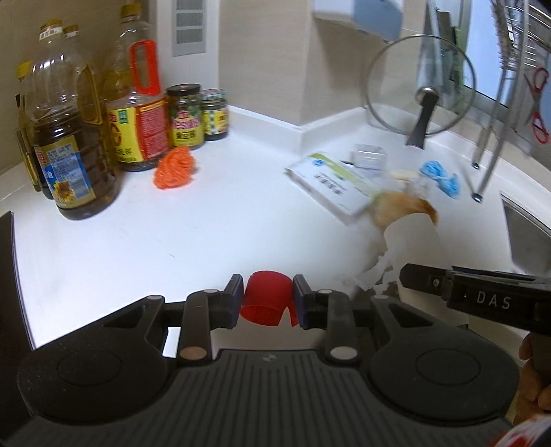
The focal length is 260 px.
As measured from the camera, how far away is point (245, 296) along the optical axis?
0.140m

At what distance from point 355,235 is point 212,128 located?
35.1 cm

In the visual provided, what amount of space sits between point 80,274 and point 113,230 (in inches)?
3.12

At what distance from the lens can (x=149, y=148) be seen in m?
0.387

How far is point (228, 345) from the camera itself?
0.200 m

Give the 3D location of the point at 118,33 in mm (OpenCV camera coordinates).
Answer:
(-233, -287, 269)

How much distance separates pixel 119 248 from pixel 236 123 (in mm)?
361

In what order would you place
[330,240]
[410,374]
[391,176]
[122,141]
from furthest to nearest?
[391,176] → [122,141] → [330,240] → [410,374]

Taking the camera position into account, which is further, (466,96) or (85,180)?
(466,96)

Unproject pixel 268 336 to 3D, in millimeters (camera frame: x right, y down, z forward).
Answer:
(0, 105, 209)

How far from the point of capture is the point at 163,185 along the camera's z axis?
360 mm

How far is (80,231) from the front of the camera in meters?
0.288

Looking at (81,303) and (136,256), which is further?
(136,256)

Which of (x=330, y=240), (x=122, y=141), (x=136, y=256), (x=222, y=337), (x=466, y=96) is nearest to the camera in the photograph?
(x=222, y=337)

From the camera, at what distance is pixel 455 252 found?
296 millimetres

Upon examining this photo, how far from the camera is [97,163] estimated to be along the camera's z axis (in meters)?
0.289

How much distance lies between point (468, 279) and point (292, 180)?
1.079 ft

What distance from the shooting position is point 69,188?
0.265 meters

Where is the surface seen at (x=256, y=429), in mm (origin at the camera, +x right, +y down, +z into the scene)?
(-2, 41, 37)

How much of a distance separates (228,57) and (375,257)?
1.548ft

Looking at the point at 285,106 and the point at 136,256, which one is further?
the point at 285,106

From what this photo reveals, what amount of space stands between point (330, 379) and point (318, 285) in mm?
210

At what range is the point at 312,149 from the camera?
1.577 ft
